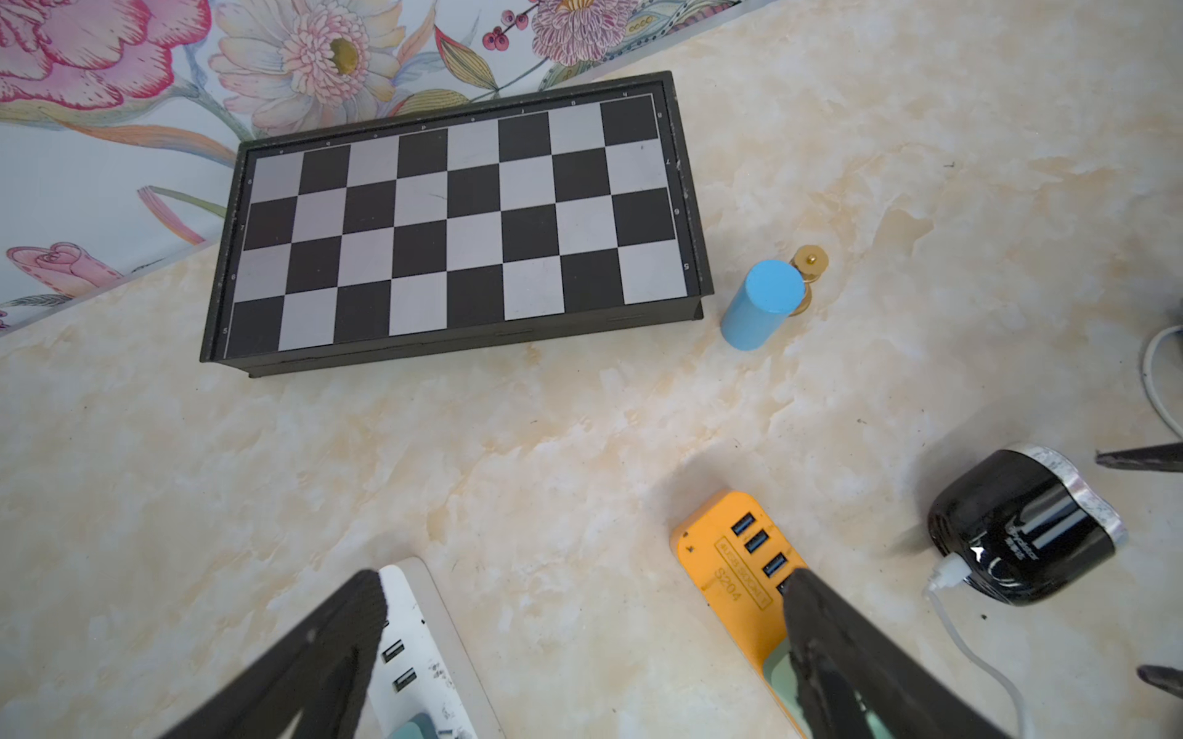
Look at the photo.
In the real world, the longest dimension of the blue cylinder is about 0.057 m.
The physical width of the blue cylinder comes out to 0.027 m.
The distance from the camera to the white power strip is 0.209 m.
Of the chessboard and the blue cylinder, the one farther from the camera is the chessboard.
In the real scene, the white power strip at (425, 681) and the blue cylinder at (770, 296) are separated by 0.253 m, point to point.
